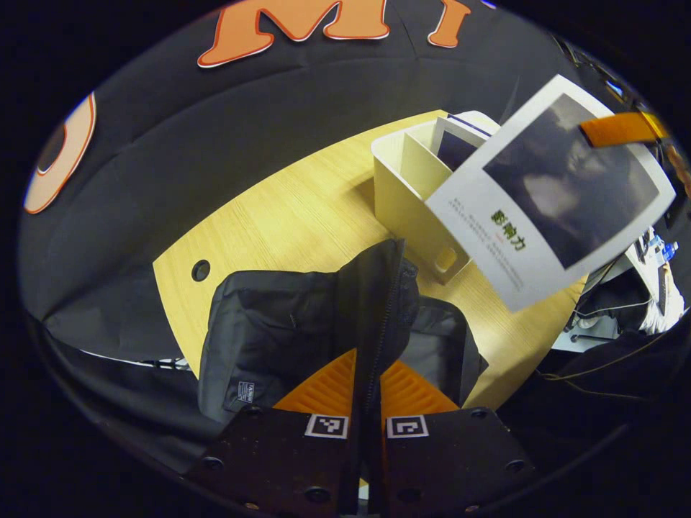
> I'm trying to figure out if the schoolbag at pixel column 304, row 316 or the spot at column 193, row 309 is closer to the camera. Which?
Of the schoolbag at pixel column 304, row 316 and the spot at column 193, row 309, nearest the camera position is the schoolbag at pixel column 304, row 316.
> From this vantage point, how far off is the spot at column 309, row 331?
The camera sees the spot at column 309, row 331 at a depth of 33.1 centimetres.
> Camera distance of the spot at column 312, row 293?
Seen from the camera, the spot at column 312, row 293 lies at a depth of 35.5 centimetres.
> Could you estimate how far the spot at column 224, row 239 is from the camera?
In camera coordinates, the spot at column 224, row 239 has a depth of 50.4 centimetres.
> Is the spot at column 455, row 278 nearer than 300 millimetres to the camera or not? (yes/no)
no
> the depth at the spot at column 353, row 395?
The camera sees the spot at column 353, row 395 at a depth of 8.6 centimetres.
